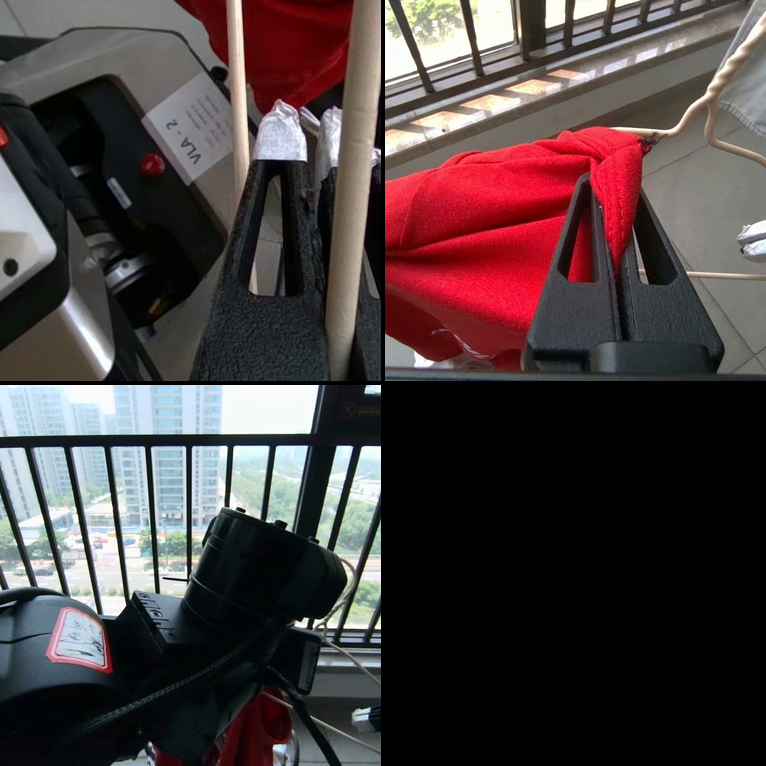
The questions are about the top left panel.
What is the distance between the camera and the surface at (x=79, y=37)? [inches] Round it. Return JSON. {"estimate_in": 29}
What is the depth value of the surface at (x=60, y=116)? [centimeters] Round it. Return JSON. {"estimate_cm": 75}
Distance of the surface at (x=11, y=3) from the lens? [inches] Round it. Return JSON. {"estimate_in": 41}
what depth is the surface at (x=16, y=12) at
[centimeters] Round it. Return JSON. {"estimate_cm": 104}
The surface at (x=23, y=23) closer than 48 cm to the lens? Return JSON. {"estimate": false}
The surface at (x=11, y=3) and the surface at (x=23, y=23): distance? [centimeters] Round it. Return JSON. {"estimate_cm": 5}
